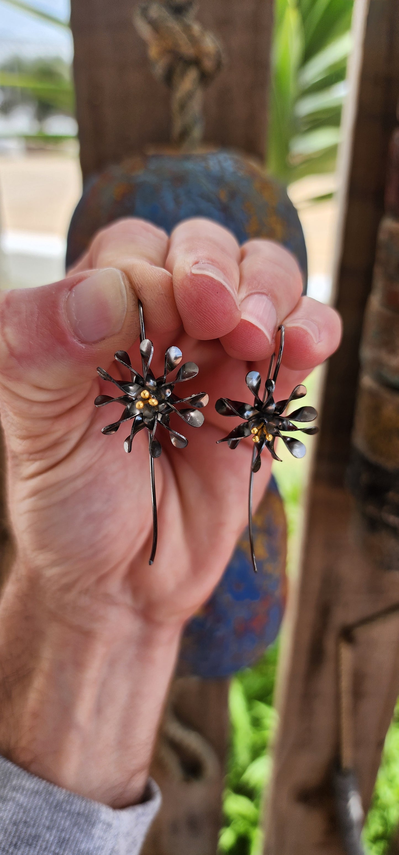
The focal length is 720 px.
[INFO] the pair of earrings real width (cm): 5.6
